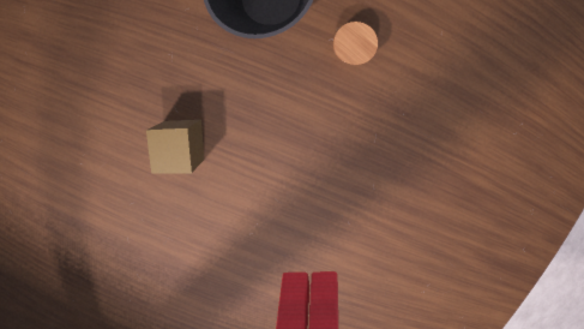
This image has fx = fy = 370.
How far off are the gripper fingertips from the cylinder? 0.250 m.
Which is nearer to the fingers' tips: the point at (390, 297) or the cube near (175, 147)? The cube near (175, 147).
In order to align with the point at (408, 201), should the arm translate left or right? Right.
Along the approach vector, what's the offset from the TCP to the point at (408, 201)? 0.235 m.
